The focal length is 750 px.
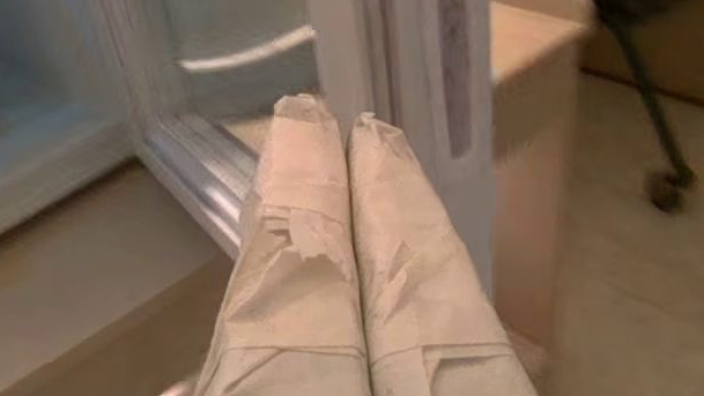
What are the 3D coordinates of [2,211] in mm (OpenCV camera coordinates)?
(-272, 11, 559)

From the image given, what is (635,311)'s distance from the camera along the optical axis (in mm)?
1397

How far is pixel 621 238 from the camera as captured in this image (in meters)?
1.541

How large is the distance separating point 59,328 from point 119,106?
0.613 feet

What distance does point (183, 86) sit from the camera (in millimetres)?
564

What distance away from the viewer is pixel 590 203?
5.296ft

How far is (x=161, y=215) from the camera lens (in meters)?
0.589

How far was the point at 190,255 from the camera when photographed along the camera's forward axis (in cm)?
54.7

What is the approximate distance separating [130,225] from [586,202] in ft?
4.011

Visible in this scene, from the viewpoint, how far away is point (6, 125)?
23.97 inches

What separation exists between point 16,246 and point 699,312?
48.00 inches

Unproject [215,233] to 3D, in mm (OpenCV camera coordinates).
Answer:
(-96, 25, 515)

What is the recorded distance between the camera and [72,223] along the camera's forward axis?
1.923 feet

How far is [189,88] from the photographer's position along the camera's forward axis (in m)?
0.566

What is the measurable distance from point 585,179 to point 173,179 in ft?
4.203

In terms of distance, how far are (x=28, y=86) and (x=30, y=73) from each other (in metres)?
0.016

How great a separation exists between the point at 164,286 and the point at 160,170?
0.103 m

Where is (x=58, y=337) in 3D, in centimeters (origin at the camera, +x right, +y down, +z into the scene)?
(-19.7, 9.4, 48.5)
